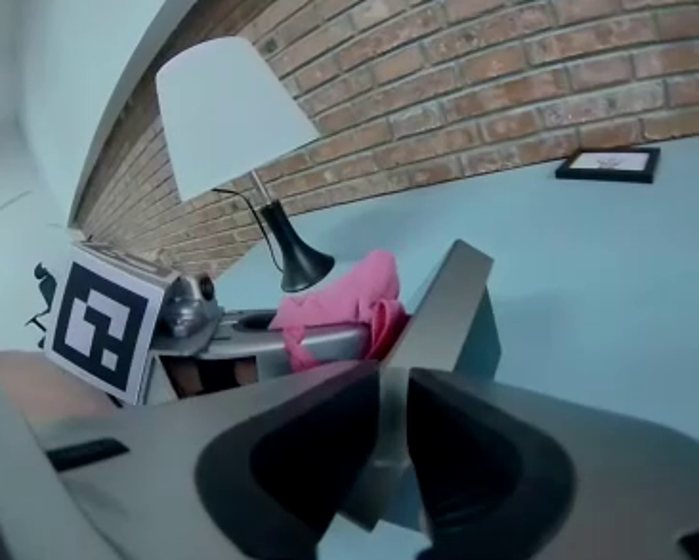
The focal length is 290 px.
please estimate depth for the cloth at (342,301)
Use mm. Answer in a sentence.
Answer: The distance from the camera to the cloth at (342,301) is 194 mm.
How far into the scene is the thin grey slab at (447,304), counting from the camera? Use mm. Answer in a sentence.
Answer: Looking through the camera, the thin grey slab at (447,304) is about 139 mm away.
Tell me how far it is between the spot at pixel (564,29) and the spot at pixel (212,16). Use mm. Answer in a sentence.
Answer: distance from the spot at pixel (564,29) to the spot at pixel (212,16) is roughly 819 mm
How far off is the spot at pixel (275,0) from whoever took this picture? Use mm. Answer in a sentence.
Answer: From the look of it, the spot at pixel (275,0) is 449 mm from the camera.
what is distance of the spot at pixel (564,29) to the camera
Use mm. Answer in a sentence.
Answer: From the look of it, the spot at pixel (564,29) is 263 mm from the camera.
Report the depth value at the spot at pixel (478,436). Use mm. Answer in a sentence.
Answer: The depth of the spot at pixel (478,436) is 73 mm.
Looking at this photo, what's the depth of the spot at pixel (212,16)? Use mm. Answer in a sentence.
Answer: In camera coordinates, the spot at pixel (212,16) has a depth of 537 mm.
